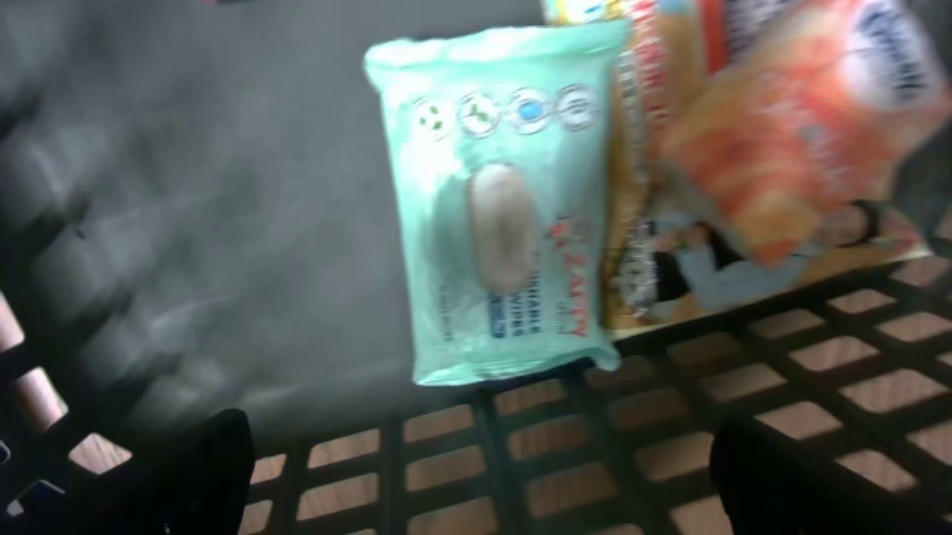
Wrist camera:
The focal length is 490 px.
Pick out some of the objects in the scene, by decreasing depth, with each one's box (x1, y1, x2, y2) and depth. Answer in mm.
1. yellow plastic package: [544, 0, 928, 337]; 176 mm
2. black plastic basket: [0, 0, 952, 535]; 156 mm
3. green wipes packet: [364, 21, 629, 385]; 154 mm
4. orange snack packet: [660, 0, 952, 266]; 138 mm

